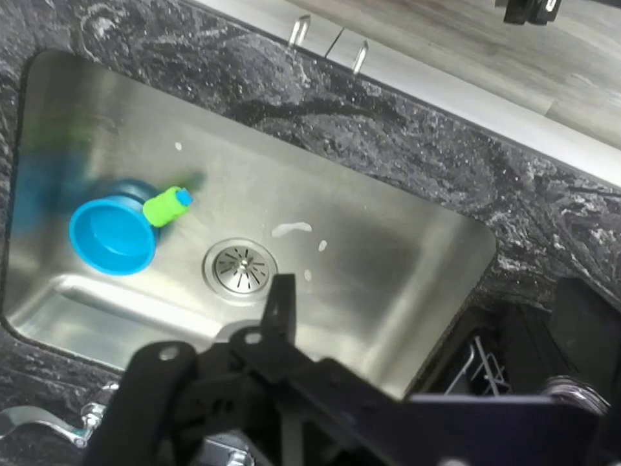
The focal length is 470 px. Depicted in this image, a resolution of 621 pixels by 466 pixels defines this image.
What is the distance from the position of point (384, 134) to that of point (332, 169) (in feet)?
0.596

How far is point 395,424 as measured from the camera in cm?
7.8

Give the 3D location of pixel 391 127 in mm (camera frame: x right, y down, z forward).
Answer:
(80, -104, 465)

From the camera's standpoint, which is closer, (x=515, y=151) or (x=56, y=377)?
(x=515, y=151)

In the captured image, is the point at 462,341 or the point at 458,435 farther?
the point at 462,341

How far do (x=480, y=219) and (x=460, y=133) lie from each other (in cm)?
9.9

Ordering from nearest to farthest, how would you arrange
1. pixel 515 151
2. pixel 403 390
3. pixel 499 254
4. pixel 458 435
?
pixel 458 435, pixel 515 151, pixel 499 254, pixel 403 390

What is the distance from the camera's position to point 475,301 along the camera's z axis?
0.548m

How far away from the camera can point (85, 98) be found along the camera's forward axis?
2.050 feet

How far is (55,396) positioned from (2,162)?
35.3cm

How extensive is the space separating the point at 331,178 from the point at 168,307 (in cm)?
35.0

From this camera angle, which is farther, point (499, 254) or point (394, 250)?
point (394, 250)

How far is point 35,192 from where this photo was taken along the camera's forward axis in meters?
0.619

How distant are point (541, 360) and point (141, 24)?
485 millimetres

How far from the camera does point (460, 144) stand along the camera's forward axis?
0.464 m

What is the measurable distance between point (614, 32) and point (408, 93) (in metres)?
0.988

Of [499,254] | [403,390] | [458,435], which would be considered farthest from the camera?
[403,390]

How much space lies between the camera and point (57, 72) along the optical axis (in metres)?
0.544

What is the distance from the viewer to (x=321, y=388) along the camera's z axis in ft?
0.293

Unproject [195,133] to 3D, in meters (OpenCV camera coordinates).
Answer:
(-0.153, -0.132, 0.645)

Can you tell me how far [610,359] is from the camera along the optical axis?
12.4 cm

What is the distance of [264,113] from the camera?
478mm

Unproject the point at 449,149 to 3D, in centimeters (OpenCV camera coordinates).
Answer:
(14.0, -8.3, 46.8)
